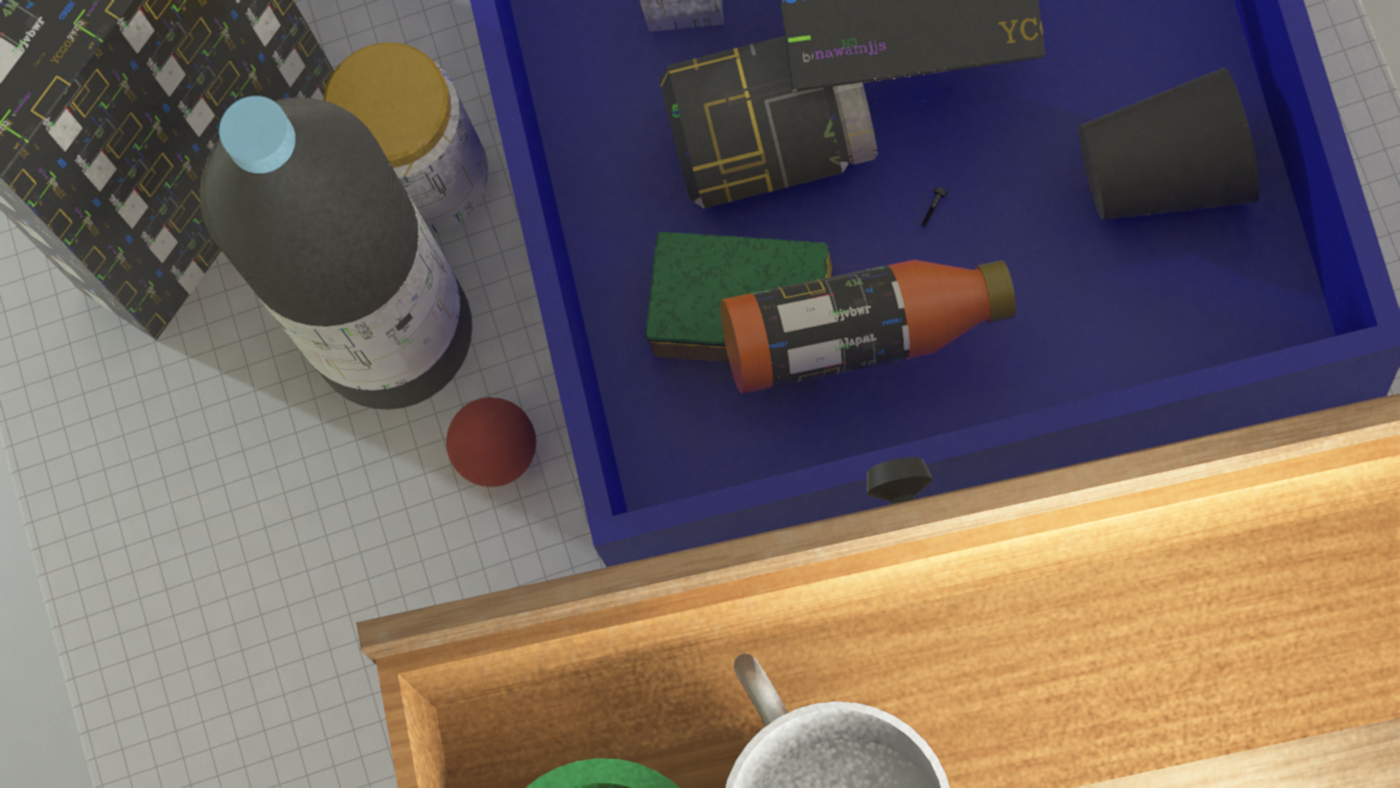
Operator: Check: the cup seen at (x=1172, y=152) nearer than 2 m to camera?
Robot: Yes.
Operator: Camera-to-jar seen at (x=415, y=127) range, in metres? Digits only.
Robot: 1.55
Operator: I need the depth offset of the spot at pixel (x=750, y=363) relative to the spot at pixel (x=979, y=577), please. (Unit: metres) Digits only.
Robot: 0.24
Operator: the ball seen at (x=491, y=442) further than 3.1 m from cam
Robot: No.
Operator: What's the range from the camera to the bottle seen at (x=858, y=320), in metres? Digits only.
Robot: 1.54
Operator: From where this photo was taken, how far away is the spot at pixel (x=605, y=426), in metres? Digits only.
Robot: 1.60
